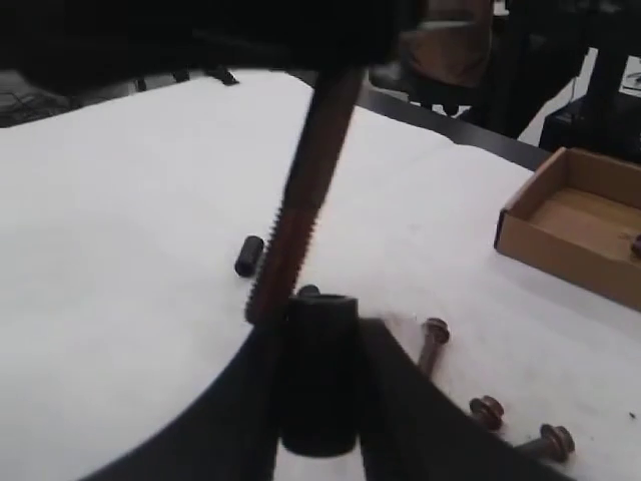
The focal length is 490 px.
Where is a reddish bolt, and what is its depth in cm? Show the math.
Location: (435, 328)
Edges: (432, 371), (436, 318)
Apparent size = √((436 − 432)² + (371 − 318)²) = 53 px
Real size ≈ 3.7 cm
Distance from the camera = focal length × real size / apparent size = 490 × 3.7 / 53 = 34.2 cm
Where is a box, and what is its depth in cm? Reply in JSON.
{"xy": [571, 224], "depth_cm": 45.7}
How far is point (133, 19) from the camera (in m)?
0.100
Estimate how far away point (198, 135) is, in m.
0.618
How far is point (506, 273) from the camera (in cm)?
40.4
